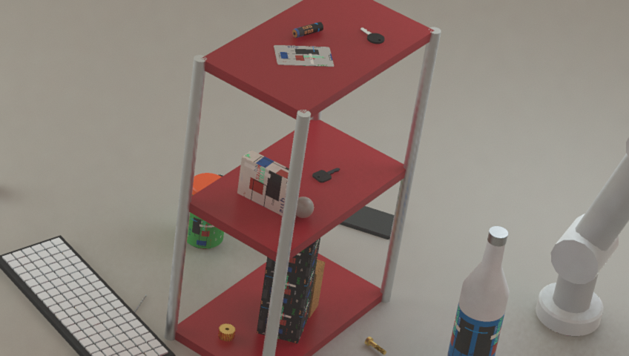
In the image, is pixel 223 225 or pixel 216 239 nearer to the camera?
pixel 223 225

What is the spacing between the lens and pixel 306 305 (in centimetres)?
328.0

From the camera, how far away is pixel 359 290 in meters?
3.424

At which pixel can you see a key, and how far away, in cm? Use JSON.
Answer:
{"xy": [373, 37], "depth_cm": 307.9}

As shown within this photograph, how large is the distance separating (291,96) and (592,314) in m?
0.794

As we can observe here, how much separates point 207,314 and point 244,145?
526 millimetres

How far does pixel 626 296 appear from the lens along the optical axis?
3532 millimetres

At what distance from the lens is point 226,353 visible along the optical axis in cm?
324.8

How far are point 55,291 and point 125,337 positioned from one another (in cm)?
15.8

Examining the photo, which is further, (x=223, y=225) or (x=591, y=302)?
(x=591, y=302)

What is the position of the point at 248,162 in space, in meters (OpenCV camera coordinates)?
(-0.102, -0.025, 3.115)

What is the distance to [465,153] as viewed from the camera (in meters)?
3.833

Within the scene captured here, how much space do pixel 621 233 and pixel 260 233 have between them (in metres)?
0.884

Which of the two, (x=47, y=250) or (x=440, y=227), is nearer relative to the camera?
(x=47, y=250)

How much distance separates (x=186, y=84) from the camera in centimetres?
390.6

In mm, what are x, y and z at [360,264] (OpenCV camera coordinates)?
(80, 152, 3511)

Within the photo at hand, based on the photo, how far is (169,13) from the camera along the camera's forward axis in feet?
13.488

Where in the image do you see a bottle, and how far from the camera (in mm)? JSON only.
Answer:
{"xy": [482, 302], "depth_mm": 3165}

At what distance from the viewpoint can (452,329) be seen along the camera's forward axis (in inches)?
127.97
